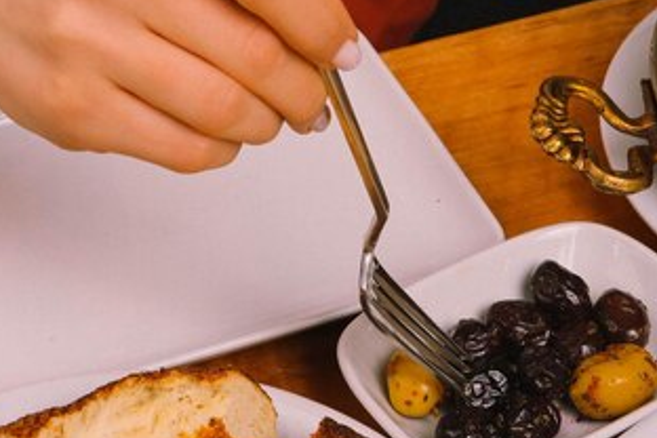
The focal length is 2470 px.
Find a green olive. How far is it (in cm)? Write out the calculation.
Location: (613, 382)
Edges: (573, 403), (655, 361)
Span in the image = sqrt((655 - 573)**2 + (403 - 361)**2) = 92 px
True span ~ 2.8 cm
Depth = focal length * true span / span in the image = 2470 * 2.8 / 92 = 75.2 cm
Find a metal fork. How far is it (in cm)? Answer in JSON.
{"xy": [371, 270], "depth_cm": 75.1}
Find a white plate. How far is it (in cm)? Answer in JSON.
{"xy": [506, 279], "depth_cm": 79.1}
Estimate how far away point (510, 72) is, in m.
0.893
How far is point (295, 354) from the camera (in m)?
0.791
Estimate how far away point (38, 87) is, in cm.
70.3
